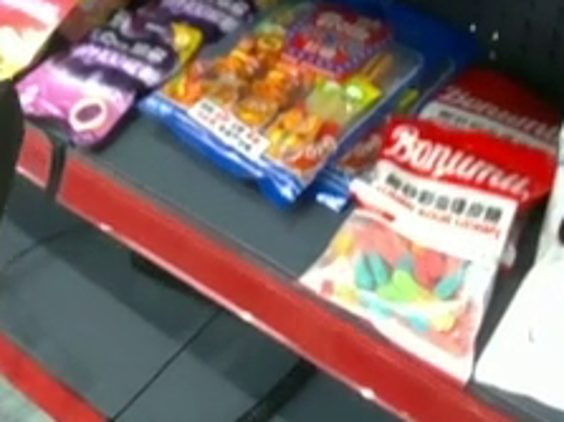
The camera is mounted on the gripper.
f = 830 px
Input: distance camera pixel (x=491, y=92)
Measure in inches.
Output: Close to 27.1 in.
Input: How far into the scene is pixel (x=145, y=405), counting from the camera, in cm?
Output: 98.7 cm, roughly.
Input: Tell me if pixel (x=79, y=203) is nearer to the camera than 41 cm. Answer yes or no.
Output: No
